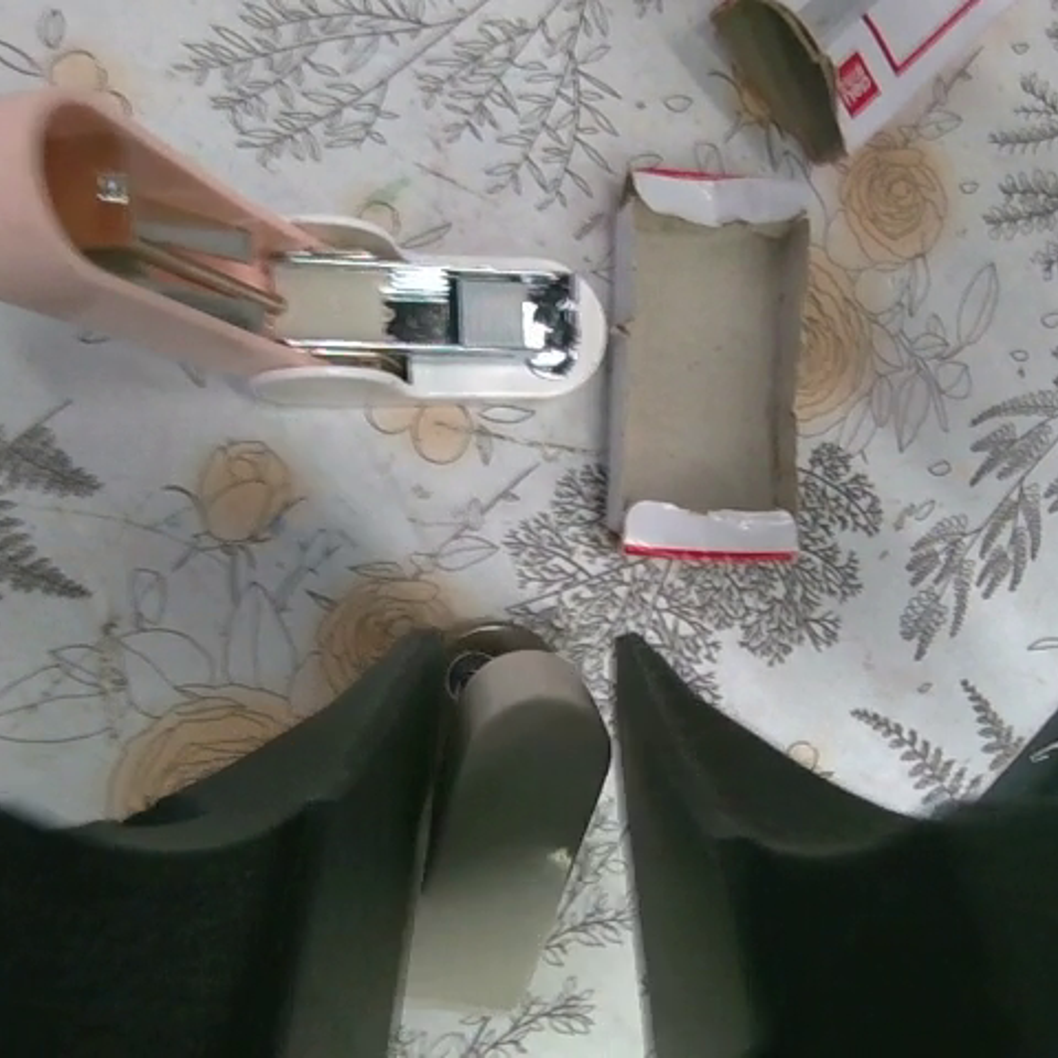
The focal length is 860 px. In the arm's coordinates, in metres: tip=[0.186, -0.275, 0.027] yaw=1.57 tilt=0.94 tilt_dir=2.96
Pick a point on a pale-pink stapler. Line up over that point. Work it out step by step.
Pale-pink stapler: pixel (56, 203)
Going straight down, the gripper lands at: (521, 647)
Offset right in the image ≈ -0.062 m
Offset up in the image ≈ 0.051 m
Image right, in the arm's axes = (cos(yaw), sin(yaw)) = (cos(1.57), sin(1.57)) = (0.001, 1.000)
Image up, in the arm's axes = (-sin(yaw), cos(yaw)) = (-1.000, 0.001)
Move = offset right · image right + offset up · image up = -0.062 · (0.001, 1.000) + 0.051 · (-1.000, 0.001) = (-0.051, -0.062) m
Target = tip + move = (0.186, -0.275) + (-0.051, -0.062) = (0.135, -0.337) m
Distance to move = √((-0.051)² + (-0.062)²) = 0.080 m
Lined up to begin with (within 0.02 m)? 0.080 ≥ 0.02, so no
